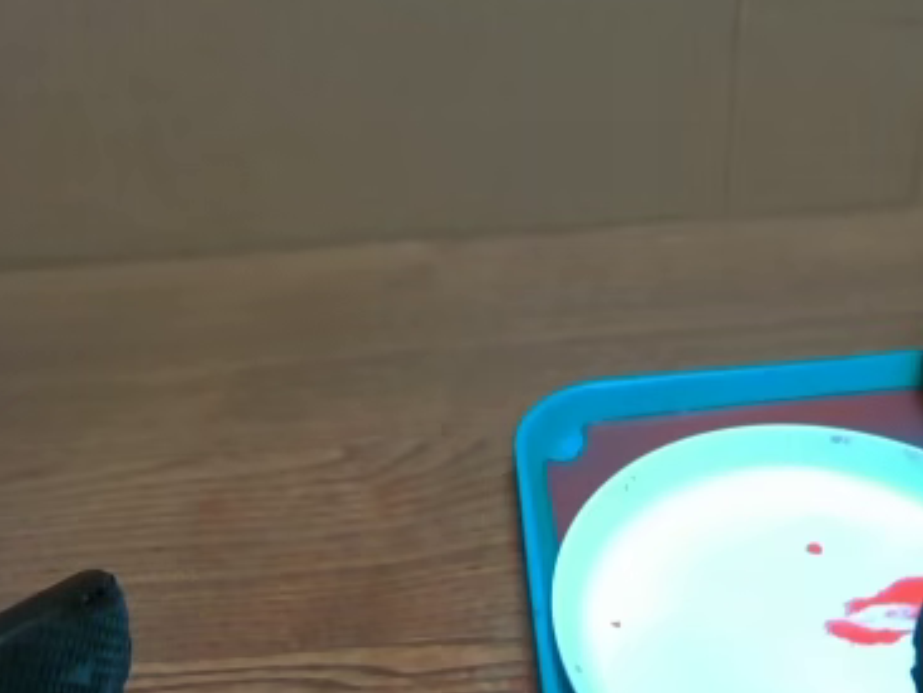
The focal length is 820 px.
How far does the TCP still need to travel forward to reach the level of the plate at column 760, row 550?
A: 0.178 m B: 0.637 m C: 0.094 m D: 0.337 m
A
Determine the left-right offset of the plate at column 760, row 550 from the fingertips.
A: left by 0.092 m B: right by 0.092 m
B
